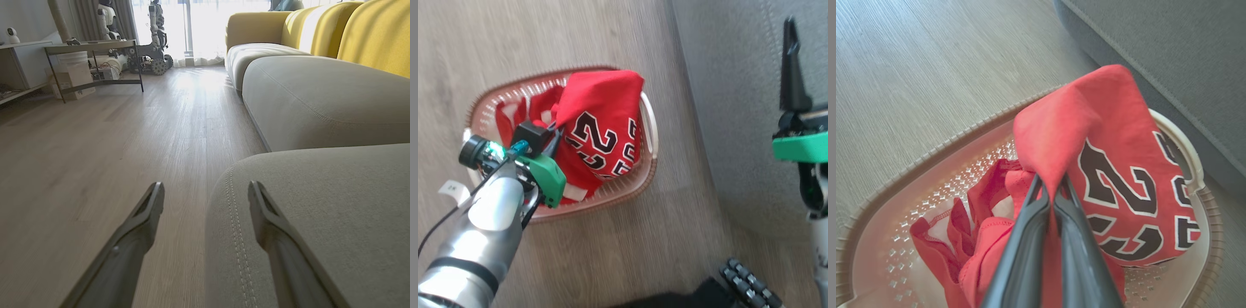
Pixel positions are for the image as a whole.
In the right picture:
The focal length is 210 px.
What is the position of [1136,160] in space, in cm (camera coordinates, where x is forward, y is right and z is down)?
(15.8, 7.5, 0.5)

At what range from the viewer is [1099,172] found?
0.131m

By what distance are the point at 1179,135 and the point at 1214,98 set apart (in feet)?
0.339

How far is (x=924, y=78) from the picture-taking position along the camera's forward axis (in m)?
0.387

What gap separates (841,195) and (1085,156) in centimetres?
36.8

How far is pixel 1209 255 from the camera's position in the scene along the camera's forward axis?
7.10 inches

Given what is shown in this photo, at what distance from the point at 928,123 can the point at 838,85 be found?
0.178 m

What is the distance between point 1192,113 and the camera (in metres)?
0.269

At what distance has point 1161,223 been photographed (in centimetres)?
14.9

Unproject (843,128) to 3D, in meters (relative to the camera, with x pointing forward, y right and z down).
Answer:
(0.344, -0.316, -0.041)

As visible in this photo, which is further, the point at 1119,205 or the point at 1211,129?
the point at 1211,129

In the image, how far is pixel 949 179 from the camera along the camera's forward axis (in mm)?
214

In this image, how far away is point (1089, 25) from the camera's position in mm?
317

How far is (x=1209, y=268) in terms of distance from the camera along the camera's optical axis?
0.572 ft

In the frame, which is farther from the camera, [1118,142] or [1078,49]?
[1078,49]

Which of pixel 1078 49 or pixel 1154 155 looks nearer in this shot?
pixel 1154 155

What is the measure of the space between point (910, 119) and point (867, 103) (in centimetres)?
8.0

